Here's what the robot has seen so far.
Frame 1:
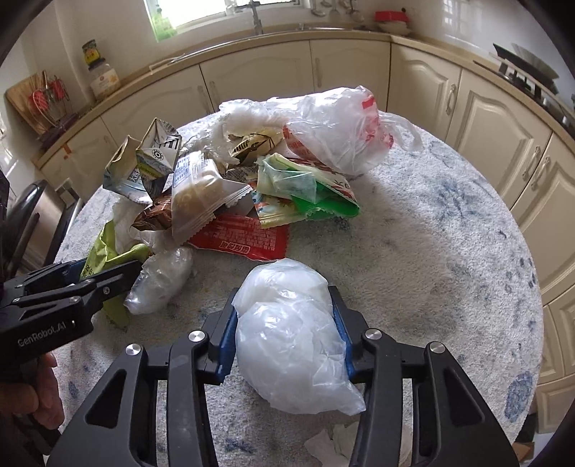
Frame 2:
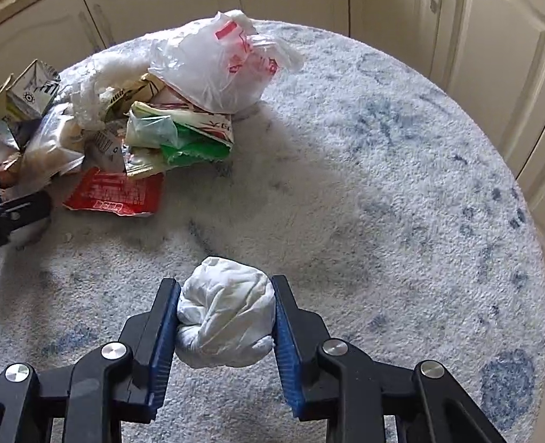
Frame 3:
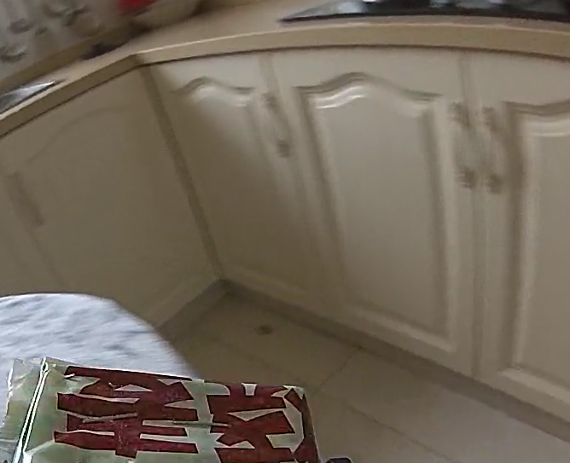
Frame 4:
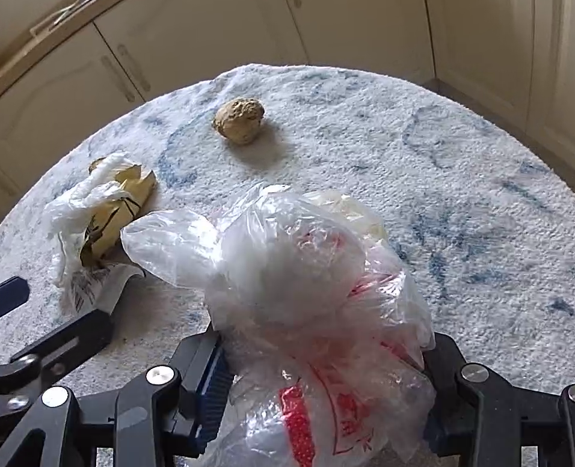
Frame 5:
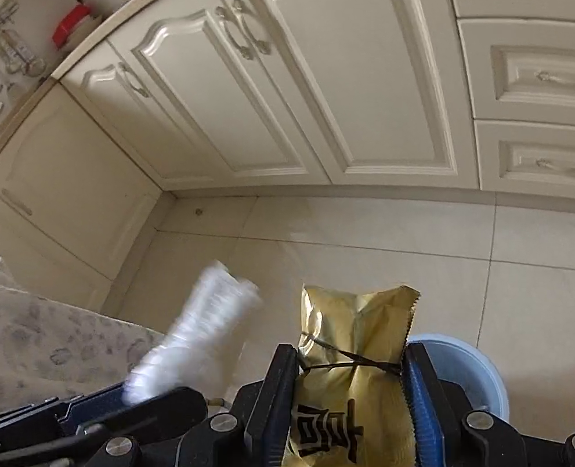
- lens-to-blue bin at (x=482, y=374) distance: 16 in
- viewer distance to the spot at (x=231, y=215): 47 in
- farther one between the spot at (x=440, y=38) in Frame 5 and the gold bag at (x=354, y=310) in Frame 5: The spot at (x=440, y=38) in Frame 5
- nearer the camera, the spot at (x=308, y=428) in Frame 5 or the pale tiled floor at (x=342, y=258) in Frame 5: The spot at (x=308, y=428) in Frame 5
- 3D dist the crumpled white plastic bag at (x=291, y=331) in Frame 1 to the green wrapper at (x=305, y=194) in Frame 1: 3 in
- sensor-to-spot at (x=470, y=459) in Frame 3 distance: 35 in
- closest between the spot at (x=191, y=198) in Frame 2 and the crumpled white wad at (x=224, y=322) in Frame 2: The crumpled white wad at (x=224, y=322) in Frame 2
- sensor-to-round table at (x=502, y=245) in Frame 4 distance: 5 in
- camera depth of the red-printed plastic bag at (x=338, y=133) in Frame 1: 4 in
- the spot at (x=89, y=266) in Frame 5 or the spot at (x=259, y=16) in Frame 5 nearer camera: The spot at (x=259, y=16) in Frame 5
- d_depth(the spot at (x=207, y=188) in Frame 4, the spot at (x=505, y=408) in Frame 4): 6 in
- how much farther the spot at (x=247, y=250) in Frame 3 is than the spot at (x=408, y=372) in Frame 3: 7 in
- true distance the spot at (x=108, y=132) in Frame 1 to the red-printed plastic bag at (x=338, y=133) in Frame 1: 35 in
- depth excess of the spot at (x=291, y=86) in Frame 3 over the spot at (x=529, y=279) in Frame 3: 5 in
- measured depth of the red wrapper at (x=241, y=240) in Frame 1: 5 in
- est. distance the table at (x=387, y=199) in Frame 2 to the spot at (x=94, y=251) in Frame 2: 6 in
